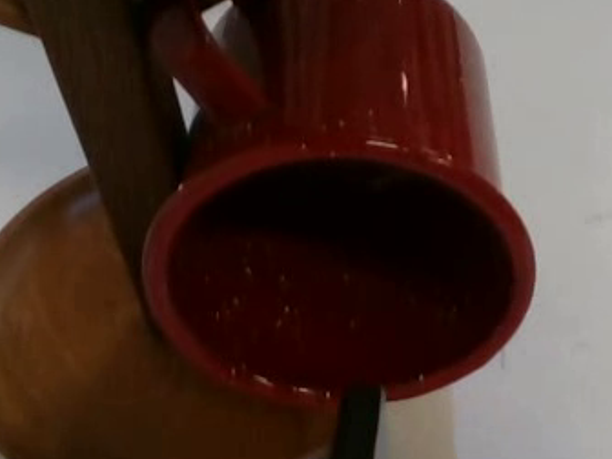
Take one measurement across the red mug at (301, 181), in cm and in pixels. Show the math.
Real size ≈ 7.4 cm
Edge pixels: (183, 181), (498, 181)
Size in pixels = 498 - 183 = 315 px
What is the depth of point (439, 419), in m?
0.354
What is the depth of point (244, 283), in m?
0.331
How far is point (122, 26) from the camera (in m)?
0.257
